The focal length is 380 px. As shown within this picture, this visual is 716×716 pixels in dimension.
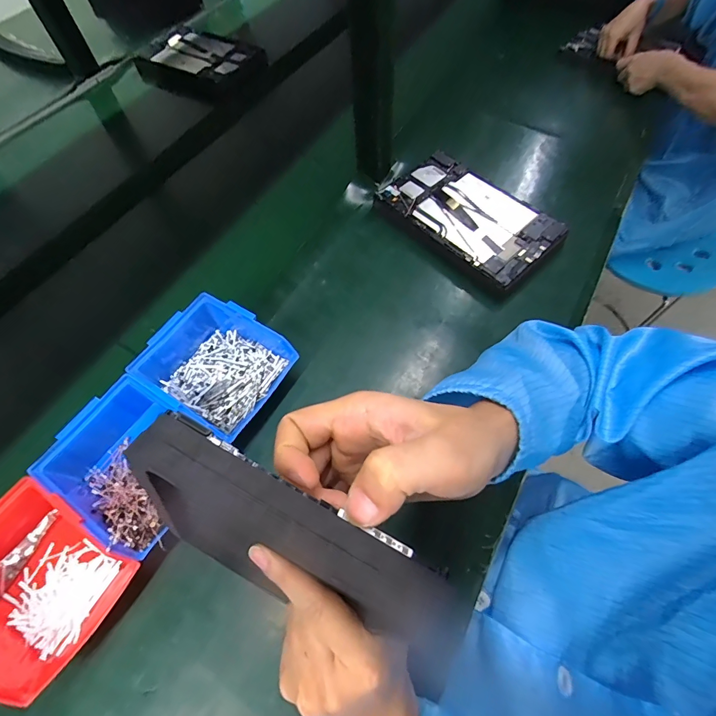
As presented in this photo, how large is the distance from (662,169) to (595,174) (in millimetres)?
227

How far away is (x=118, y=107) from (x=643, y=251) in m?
1.202

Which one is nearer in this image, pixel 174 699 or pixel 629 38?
pixel 174 699

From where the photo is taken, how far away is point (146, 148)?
3.193ft

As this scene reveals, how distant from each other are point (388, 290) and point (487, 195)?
204mm

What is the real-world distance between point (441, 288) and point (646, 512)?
32.9cm

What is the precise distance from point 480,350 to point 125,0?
1216 millimetres

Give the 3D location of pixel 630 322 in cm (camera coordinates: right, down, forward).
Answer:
(88.1, -11.5, 123.4)

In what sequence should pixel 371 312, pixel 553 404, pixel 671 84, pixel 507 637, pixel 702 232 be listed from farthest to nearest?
pixel 702 232 → pixel 671 84 → pixel 371 312 → pixel 507 637 → pixel 553 404

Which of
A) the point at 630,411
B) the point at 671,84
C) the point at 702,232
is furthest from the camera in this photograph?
the point at 702,232

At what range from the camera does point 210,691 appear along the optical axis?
33.0cm

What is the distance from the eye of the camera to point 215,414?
1.384 ft

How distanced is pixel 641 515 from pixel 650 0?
2.560 ft

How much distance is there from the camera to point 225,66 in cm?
79.6

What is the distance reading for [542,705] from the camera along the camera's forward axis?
12.53 inches

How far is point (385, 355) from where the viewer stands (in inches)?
18.64

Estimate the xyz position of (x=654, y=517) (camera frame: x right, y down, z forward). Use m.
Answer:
(0.221, 0.119, 0.285)

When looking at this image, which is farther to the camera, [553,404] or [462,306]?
[462,306]

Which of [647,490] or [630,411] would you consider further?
[630,411]

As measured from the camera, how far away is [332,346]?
0.479 metres

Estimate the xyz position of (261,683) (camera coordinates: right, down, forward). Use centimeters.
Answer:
(-8.3, 28.1, 33.0)

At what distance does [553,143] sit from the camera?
0.630 metres

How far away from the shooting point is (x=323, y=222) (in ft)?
1.845
